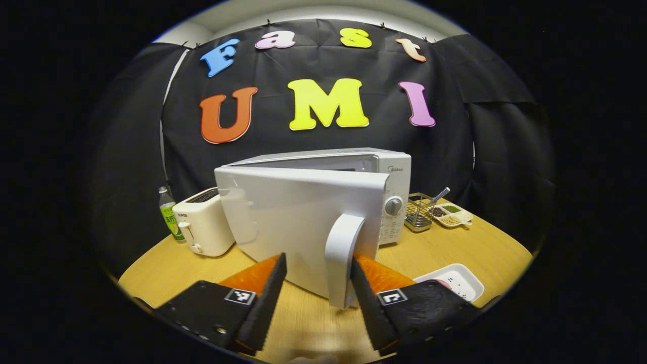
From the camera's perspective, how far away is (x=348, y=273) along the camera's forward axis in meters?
0.12

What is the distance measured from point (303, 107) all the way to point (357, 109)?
0.23 metres

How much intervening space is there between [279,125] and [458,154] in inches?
38.48

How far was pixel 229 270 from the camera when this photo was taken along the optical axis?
0.27 meters

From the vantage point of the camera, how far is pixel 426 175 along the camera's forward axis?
691 mm

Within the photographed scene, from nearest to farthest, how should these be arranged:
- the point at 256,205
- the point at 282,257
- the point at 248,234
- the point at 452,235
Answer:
the point at 282,257
the point at 256,205
the point at 248,234
the point at 452,235

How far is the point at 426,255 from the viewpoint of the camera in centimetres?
27.6

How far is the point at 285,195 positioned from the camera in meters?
0.15

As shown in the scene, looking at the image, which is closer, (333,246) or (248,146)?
(333,246)

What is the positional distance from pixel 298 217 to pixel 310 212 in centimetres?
1.8

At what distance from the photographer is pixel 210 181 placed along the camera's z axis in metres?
0.60

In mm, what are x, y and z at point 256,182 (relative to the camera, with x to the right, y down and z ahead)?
(-76, -3, 176)

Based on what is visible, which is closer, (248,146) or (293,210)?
(293,210)

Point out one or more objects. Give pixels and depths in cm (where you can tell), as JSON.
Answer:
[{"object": "green-labelled bottle", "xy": [167, 212]}, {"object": "white microwave", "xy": [389, 172]}, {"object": "wire basket", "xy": [419, 217]}, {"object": "cream toaster", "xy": [202, 230], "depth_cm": 27.3}]

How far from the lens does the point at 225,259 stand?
303mm

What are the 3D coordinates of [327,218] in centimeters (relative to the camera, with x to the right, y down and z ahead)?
(0.5, 3.3, 13.7)

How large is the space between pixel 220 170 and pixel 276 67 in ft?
2.20

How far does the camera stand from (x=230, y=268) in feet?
0.89
